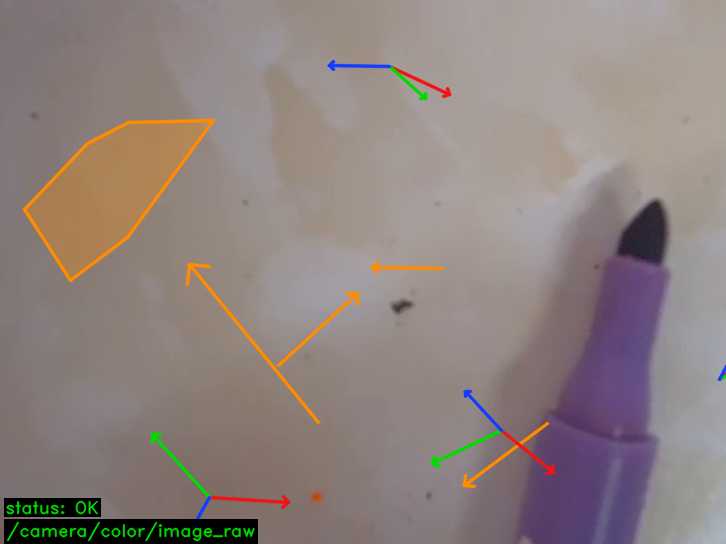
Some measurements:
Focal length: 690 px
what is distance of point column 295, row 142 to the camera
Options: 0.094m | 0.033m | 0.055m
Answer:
0.094m
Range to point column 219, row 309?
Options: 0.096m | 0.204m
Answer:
0.096m
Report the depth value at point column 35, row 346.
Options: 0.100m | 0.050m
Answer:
0.100m
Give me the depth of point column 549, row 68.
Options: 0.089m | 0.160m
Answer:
0.089m
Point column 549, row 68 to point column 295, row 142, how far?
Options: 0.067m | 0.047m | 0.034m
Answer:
0.034m
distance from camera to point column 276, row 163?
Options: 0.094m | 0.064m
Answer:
0.094m
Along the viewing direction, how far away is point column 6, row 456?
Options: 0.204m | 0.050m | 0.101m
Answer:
0.101m
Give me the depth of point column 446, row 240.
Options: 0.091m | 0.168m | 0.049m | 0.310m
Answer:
0.091m
